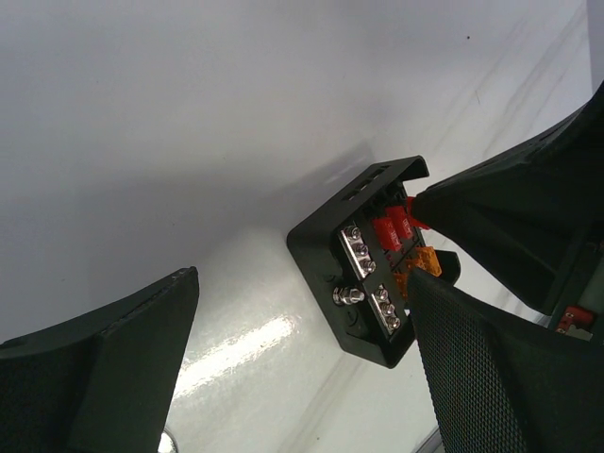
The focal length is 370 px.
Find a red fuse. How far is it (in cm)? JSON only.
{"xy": [382, 226], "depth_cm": 19.1}
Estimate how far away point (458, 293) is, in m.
0.112
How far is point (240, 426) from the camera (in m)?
0.174
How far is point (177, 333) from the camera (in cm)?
12.8
